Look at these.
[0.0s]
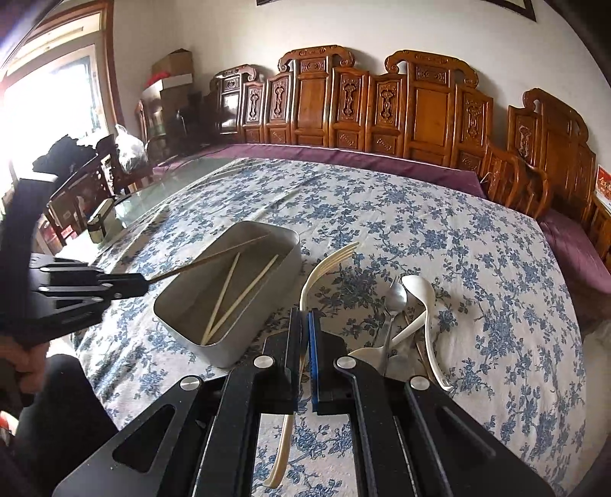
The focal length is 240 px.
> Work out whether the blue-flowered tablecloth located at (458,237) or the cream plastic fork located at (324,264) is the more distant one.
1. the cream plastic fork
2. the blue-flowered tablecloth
2
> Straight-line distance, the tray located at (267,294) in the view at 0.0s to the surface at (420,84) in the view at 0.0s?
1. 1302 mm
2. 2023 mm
1
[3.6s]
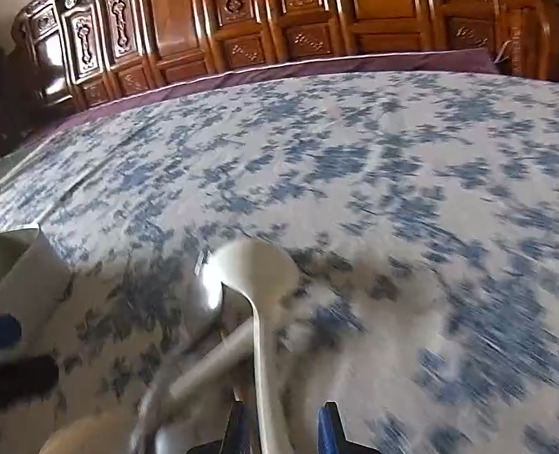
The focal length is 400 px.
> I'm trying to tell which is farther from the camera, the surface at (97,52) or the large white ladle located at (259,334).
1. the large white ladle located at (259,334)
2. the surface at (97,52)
2
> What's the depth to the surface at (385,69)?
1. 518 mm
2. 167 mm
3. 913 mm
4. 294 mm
3
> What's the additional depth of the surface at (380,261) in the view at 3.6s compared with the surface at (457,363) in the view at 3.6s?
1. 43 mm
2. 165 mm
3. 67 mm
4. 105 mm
3
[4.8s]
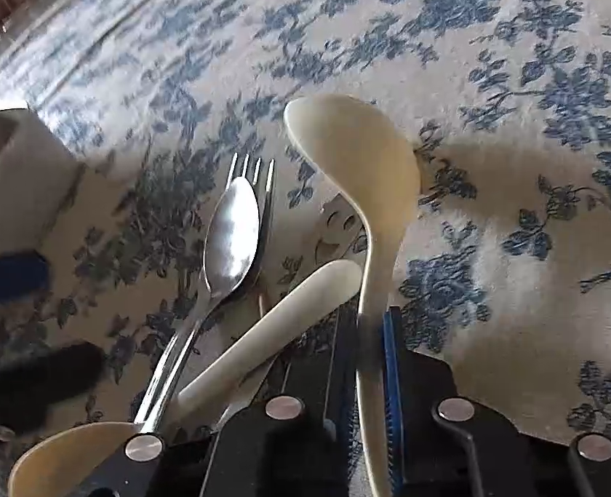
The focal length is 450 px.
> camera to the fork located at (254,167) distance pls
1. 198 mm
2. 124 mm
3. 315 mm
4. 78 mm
1
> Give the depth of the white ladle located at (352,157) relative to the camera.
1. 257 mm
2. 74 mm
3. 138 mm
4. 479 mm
3
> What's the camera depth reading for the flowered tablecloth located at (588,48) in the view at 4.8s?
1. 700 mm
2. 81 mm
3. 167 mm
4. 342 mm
3
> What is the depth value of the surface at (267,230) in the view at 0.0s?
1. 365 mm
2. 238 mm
1
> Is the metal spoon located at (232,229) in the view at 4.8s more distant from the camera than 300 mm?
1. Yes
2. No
2
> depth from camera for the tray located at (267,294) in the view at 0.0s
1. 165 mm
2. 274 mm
2
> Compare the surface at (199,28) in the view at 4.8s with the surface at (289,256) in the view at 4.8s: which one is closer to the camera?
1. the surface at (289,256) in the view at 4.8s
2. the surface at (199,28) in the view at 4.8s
1
